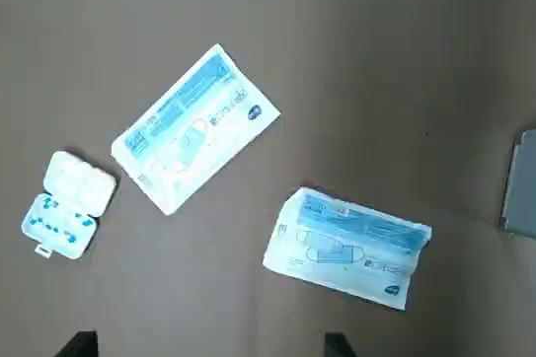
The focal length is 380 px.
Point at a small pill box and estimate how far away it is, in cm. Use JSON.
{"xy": [59, 221], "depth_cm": 63.4}
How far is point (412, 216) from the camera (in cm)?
61.7
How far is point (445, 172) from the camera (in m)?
0.60
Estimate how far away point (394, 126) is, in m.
0.60
